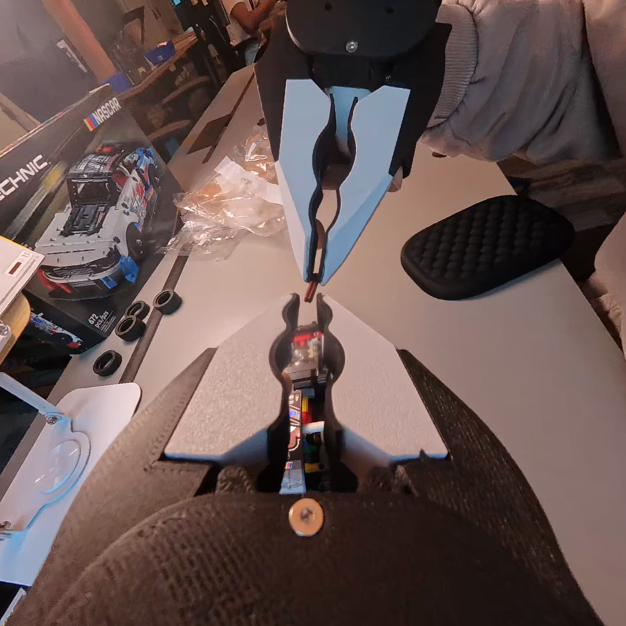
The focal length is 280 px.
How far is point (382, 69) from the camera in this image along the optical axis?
0.146 meters

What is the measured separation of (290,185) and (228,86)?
4.986 feet

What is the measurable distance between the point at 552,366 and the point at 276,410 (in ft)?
1.004

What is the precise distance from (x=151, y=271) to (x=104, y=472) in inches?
24.61

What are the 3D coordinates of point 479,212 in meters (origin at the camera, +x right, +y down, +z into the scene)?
(0.220, -0.132, 0.387)

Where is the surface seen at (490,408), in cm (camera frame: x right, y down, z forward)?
(16.3, 8.9, 26.3)

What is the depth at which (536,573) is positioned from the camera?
0.046 m

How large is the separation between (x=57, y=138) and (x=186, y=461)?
61.6 centimetres

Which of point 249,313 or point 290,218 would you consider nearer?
point 290,218

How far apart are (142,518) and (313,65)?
19.7cm

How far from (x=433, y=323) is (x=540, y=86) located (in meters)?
0.225

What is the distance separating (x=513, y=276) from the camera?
13.10 inches

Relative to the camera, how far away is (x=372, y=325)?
0.357 metres

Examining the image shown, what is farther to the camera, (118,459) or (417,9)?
(417,9)

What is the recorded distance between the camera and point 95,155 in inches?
19.52

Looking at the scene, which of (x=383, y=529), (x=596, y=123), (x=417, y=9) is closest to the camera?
(x=383, y=529)

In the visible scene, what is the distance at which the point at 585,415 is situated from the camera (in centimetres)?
23.9

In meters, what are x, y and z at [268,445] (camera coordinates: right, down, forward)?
(-0.011, 0.032, 0.068)

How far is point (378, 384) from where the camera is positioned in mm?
82

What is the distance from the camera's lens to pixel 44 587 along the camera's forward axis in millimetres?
43

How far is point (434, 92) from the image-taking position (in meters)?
0.142

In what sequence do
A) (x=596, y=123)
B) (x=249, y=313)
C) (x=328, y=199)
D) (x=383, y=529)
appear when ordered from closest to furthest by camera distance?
(x=383, y=529) → (x=596, y=123) → (x=249, y=313) → (x=328, y=199)

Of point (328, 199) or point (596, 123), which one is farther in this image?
point (328, 199)
